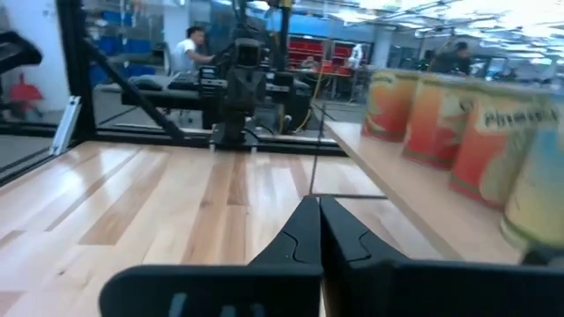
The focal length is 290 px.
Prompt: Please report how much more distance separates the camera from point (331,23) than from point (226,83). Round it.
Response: 3.94 meters.

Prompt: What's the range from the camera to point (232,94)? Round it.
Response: 0.56 meters.

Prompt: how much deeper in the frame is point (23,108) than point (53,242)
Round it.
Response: 3.17 meters.

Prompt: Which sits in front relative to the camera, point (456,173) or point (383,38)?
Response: Point (456,173).

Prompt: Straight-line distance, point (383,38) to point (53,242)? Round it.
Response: 5.09 meters.

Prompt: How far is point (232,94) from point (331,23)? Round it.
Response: 4.52 meters.

